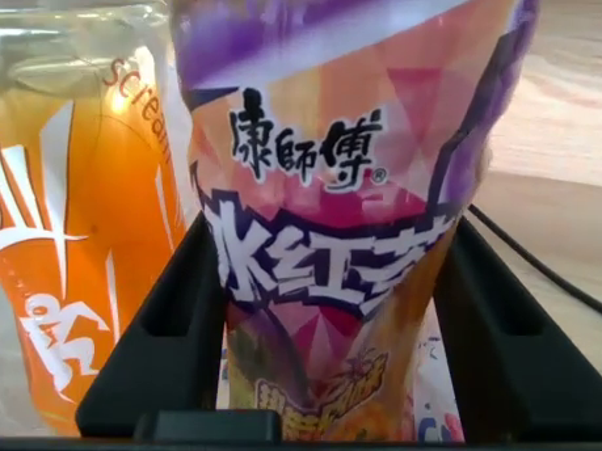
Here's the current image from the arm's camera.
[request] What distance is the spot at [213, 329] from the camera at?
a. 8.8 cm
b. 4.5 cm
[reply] a
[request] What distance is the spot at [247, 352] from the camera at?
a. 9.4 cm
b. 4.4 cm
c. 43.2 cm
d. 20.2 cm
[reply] a
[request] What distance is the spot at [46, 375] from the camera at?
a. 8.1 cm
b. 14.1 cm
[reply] b
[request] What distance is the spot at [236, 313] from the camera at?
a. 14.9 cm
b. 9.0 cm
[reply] b
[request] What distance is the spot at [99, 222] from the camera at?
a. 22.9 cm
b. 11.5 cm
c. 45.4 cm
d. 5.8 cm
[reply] b
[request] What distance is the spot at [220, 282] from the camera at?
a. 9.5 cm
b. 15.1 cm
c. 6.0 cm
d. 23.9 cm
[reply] a
